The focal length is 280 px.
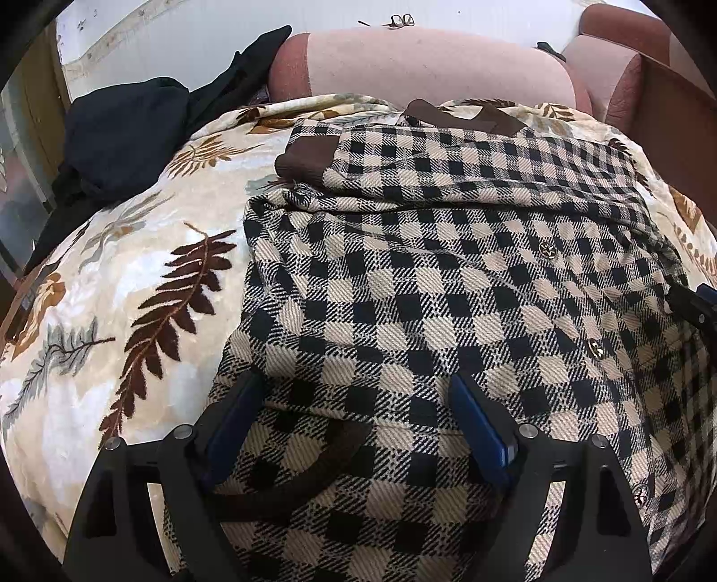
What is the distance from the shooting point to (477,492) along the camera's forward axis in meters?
0.08

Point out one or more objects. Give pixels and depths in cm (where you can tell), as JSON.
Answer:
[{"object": "black garment", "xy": [121, 130]}, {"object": "black-and-beige checked coat", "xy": [448, 269], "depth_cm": 14.6}, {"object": "leaf-patterned blanket", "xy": [135, 269], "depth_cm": 16.6}, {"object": "brown cuff", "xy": [305, 157], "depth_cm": 20.1}]

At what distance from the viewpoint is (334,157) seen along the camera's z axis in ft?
0.69

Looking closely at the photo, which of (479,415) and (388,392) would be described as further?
(388,392)

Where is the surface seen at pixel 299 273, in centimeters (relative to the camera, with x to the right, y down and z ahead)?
(-3.3, -1.6, 15.7)

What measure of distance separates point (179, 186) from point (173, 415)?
0.981ft

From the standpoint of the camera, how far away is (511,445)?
6.3cm

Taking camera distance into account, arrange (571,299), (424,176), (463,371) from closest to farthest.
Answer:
(463,371), (571,299), (424,176)

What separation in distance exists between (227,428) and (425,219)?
17.3cm

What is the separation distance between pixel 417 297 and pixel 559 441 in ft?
0.32

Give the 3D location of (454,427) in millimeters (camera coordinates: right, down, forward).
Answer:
(40, 53, 101)

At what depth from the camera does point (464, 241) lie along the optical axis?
0.17 m

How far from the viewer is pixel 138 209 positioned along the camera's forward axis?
0.26 metres

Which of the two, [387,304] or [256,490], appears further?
[387,304]

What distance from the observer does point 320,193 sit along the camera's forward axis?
0.19m

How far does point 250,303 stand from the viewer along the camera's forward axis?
127mm

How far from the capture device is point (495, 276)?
0.14 meters

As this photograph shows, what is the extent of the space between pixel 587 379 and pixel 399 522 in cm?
9.9
